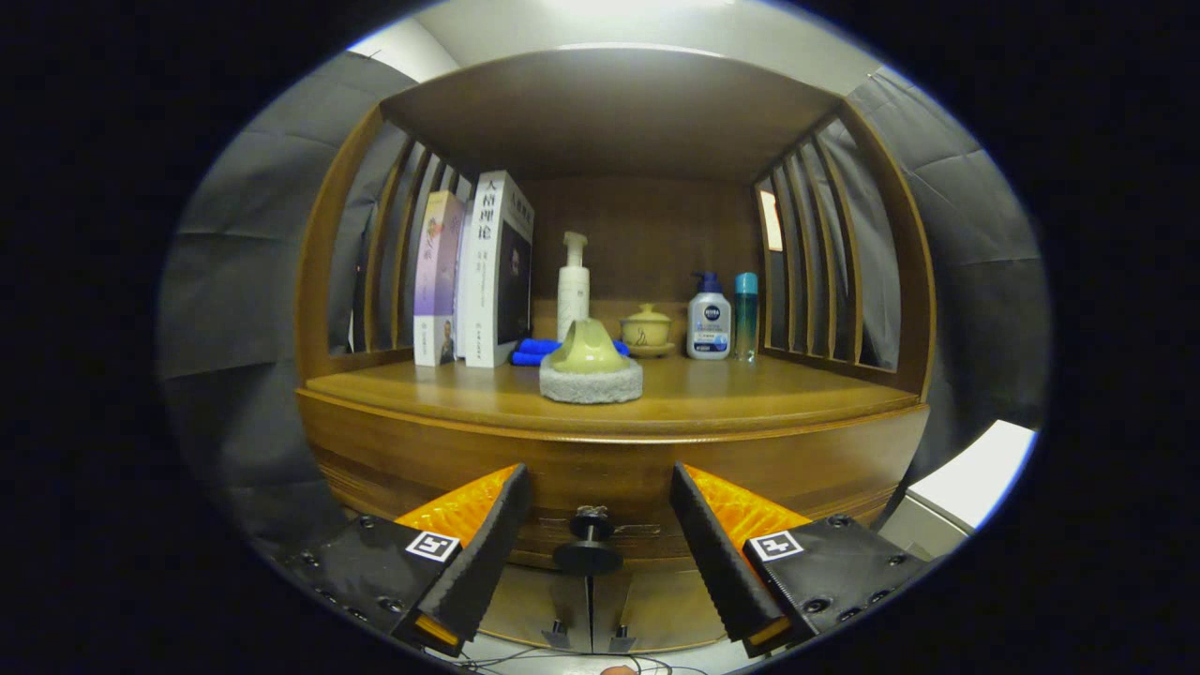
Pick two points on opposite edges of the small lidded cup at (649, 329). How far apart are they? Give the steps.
Actual size ~ 6.7 cm
Endpoints: (621, 332), (670, 328)
Size in pixels = sqrt((670 - 621)**2 + (332 - 328)**2) = 49 px
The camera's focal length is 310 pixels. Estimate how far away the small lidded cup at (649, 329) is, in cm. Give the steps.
Depth = focal length * actual size / size in pixels = 310 * 6.7 / 49 = 42.4 cm
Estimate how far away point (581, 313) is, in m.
0.402
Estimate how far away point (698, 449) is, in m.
0.152
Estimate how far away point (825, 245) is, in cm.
28.3
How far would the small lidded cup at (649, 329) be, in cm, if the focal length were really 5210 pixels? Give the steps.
Depth = focal length * actual size / size in pixels = 5210 * 6.7 / 49 = 712.4 cm
